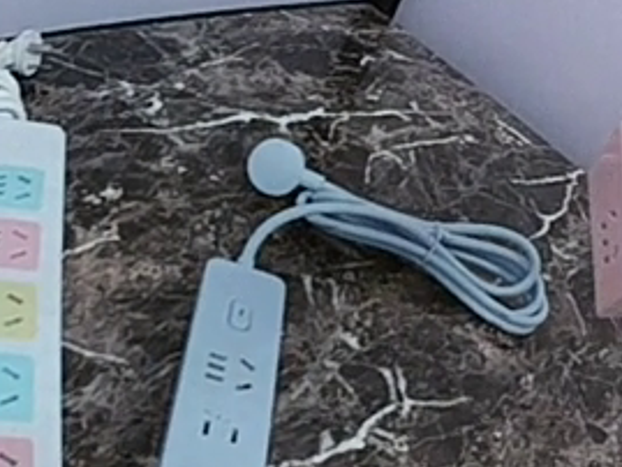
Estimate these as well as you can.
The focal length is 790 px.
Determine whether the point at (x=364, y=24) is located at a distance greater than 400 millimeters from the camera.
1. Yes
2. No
1

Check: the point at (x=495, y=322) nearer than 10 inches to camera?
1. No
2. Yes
1

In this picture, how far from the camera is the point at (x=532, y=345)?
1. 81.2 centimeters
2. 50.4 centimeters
2

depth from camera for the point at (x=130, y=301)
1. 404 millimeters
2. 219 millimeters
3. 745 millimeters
1

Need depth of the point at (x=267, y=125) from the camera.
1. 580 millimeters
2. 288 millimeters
1

